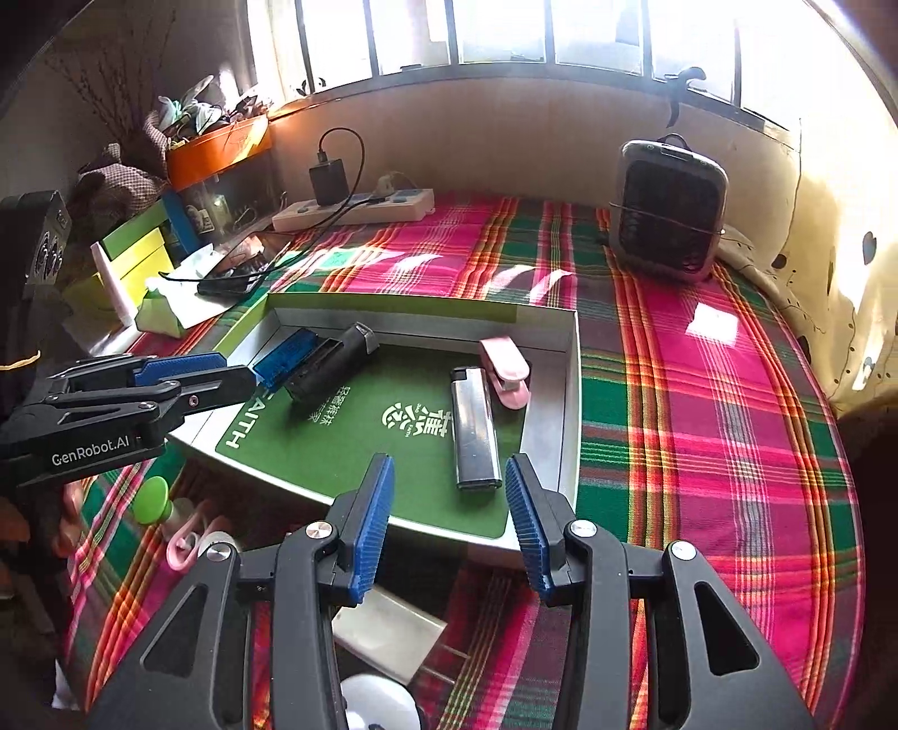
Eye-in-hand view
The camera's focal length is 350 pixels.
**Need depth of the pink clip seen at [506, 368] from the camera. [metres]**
0.187 m

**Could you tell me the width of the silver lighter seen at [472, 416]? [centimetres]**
2.1 cm

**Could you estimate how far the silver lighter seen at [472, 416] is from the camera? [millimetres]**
184 mm

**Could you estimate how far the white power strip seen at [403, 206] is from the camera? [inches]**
16.2 in

